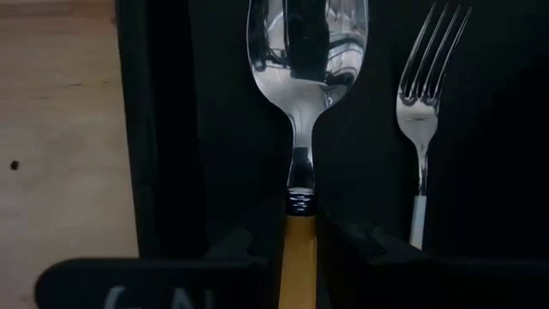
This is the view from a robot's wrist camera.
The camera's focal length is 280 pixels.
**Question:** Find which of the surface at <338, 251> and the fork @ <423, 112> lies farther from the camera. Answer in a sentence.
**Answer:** Given the surface at <338, 251> and the fork @ <423, 112>, the farther one from the lens is the fork @ <423, 112>.

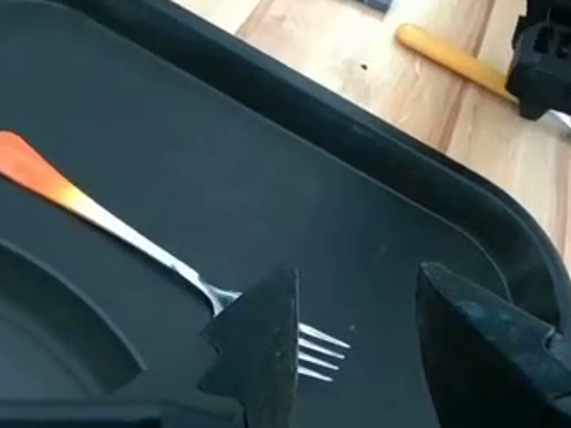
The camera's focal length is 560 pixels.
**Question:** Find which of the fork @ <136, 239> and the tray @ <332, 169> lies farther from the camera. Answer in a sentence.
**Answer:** Given the fork @ <136, 239> and the tray @ <332, 169>, the farther one from the lens is the tray.

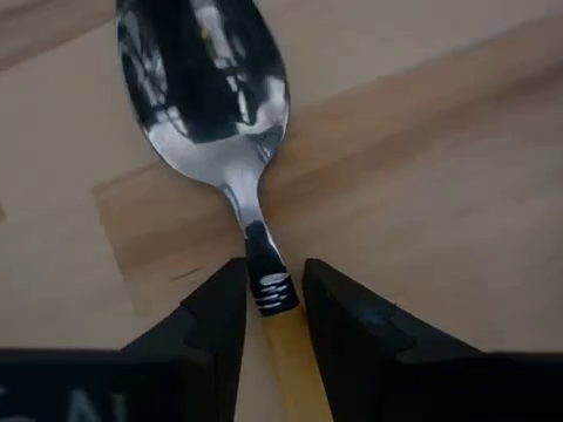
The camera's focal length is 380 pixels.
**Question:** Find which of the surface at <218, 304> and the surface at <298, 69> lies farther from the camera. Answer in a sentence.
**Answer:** Given the surface at <218, 304> and the surface at <298, 69>, the farther one from the lens is the surface at <298, 69>.

